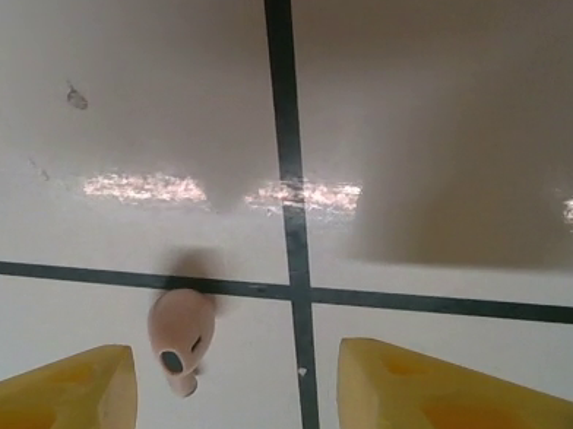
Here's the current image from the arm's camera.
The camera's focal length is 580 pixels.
1. The tiny salmon-pink plastic earbud at (181, 321) — how far ahead of the fingertips along the approach axis?
Approximately 0.7 inches
2. Need the left-right offset of the tiny salmon-pink plastic earbud at (181, 321) wrt the fingertips.
0.4 inches to the left
